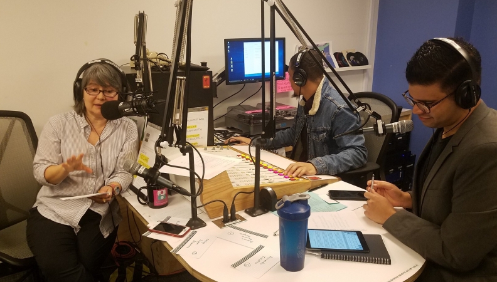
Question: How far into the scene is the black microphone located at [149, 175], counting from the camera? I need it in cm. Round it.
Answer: approx. 134cm

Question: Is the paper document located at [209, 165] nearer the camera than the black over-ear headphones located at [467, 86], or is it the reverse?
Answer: the black over-ear headphones

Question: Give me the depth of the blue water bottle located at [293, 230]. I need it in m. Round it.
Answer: approx. 1.25m

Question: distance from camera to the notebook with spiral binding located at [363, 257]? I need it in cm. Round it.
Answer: approx. 133cm

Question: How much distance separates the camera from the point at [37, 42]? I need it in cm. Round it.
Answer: approx. 218cm

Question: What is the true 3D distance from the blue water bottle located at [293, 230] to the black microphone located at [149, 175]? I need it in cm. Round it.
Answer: approx. 41cm

